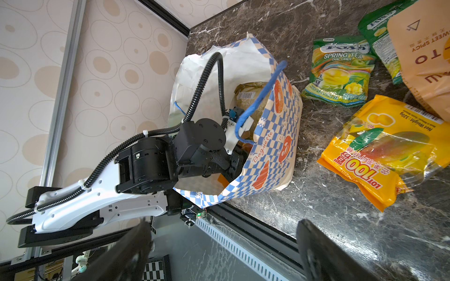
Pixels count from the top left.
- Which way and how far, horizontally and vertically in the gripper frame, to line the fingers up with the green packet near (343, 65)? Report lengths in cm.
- The in-plane displacement from the gripper axis to the green packet near (343, 65) amounts to 25.8 cm right and 6.6 cm up.
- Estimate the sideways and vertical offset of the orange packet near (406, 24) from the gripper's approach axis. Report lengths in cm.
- To center the orange packet near (406, 24) on the tool axis, the gripper moves 28.5 cm right and 12.7 cm up.
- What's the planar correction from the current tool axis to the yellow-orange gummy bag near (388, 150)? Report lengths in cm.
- It's 28.3 cm right and 5.1 cm down in the gripper's frame.
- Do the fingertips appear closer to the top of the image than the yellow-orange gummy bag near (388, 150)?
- No.
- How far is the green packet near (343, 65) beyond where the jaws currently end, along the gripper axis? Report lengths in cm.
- Estimated 30.5 cm.
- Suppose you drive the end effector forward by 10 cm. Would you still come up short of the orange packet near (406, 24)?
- yes
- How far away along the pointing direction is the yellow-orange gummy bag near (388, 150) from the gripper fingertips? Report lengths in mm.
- About 168 mm, forward only.
